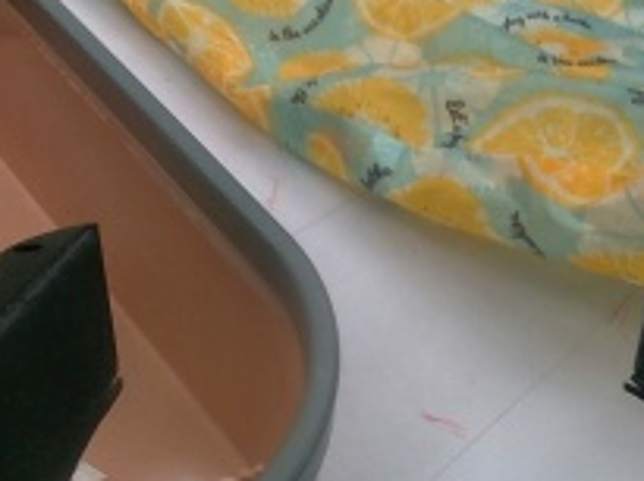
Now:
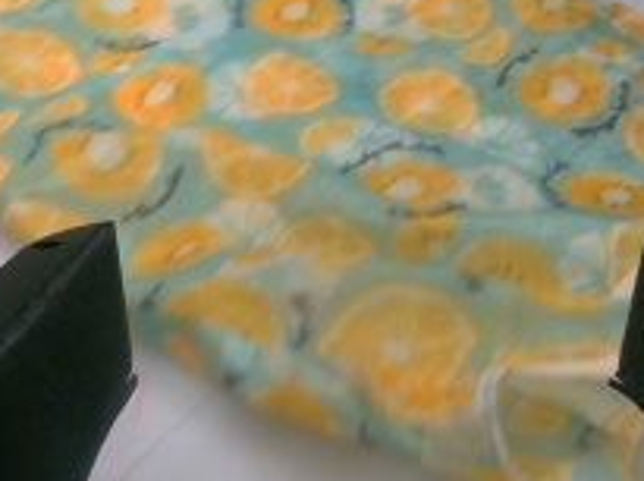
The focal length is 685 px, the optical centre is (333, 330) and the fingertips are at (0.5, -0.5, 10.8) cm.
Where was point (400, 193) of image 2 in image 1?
[547, 50]
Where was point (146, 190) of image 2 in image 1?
[295, 13]
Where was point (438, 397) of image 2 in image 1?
[604, 182]
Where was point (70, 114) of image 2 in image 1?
out of view
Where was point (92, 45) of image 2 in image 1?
out of view
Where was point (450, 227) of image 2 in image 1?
[603, 75]
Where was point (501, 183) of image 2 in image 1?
out of view
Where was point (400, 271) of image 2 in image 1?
[563, 85]
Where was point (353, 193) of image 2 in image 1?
[502, 39]
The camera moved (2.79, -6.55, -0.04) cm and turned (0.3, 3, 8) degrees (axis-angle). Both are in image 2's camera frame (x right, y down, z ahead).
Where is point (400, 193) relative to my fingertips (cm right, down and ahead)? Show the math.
In image 1: (547, 50)
Lens distortion: small
With the camera's turn undone = (547, 50) rotated by (-0.3, -3, -8) degrees = (468, 34)
Disparity in y = 34 - 193 = -159 px
Pixels from centre = 34 - 330 = -296 px
Depth = (focal length * move down - pixels from centre * move ahead) / disparity = (685 * (-6.55) - (-296) * (-0.04)) / (-159) = (-4486.75 - 11.84) / (-159) = -4498.59 / (-159) = 28.3 cm
Right of the camera = (x - centre x) * depth / focal length = (400 - 333) * 28.3 / 685 = 2.8 cm
Down from the camera = (y - centre y) * depth / focal length = (193 - 330) * 28.3 / 685 = -5.7 cm
From the fingertips = (right, down, depth) - fingertips = (2.8, -5.7, 28.3) - (0.5, -0.5, 10.8) = (2.3, -5.2, 17.5) cm
Between the fingers? no
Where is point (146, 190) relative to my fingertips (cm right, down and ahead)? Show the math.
In image 1: (295, 13)
Lens distortion: small
With the camera's turn undone = (295, 13) rotated by (-0.3, -3, -8) degrees = (215, 26)
Disparity in y = 26 - 190 = -164 px
Pixels from centre = 26 - 330 = -304 px
Depth = (focal length * move down - pixels from centre * move ahead) / disparity = (685 * (-6.55) - (-304) * (-0.04)) / (-164) = (-4486.75 - 12.16) / (-164) = -4498.91 / (-164) = 27.4 cm
Right of the camera = (x - centre x) * depth / focal length = (146 - 333) * 27.4 / 685 = -7.5 cm
Down from the camera = (y - centre y) * depth / focal length = (190 - 330) * 27.4 / 685 = -5.6 cm
From the fingertips = (right, down, depth) - fingertips = (-7.5, -5.6, 27.4) - (0.5, -0.5, 10.8) = (-8.0, -5.1, 16.6) cm
Between the fingers? no
